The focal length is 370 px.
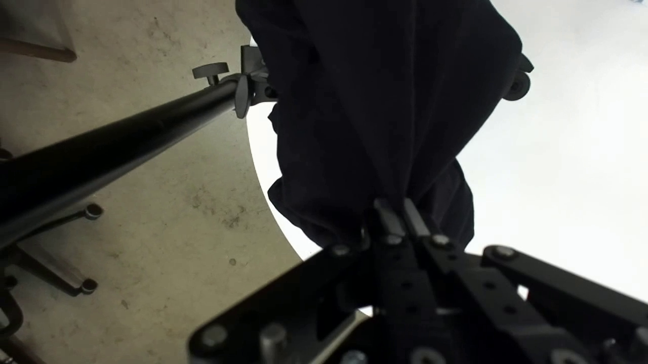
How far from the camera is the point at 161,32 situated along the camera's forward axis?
1321 millimetres

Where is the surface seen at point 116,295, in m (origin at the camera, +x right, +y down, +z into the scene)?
(-0.970, 0.531, 1.735)

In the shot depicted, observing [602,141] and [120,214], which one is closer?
[602,141]

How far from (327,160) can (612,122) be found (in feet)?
1.84

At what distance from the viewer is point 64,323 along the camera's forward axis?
1.84 meters

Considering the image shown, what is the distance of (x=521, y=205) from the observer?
24.32 inches

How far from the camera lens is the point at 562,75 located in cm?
53.3

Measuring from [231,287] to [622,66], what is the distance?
155.2 cm

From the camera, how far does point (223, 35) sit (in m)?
1.30

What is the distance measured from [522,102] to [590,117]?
102 millimetres

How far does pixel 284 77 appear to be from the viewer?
0.21 meters

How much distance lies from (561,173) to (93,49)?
152.6 centimetres

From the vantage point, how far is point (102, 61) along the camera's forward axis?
138.2 centimetres

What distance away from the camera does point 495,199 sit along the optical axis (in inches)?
24.37

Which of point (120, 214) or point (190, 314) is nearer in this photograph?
point (120, 214)

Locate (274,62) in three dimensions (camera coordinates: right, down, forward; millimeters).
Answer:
(-29, -69, 213)

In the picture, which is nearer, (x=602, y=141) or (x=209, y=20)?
(x=602, y=141)
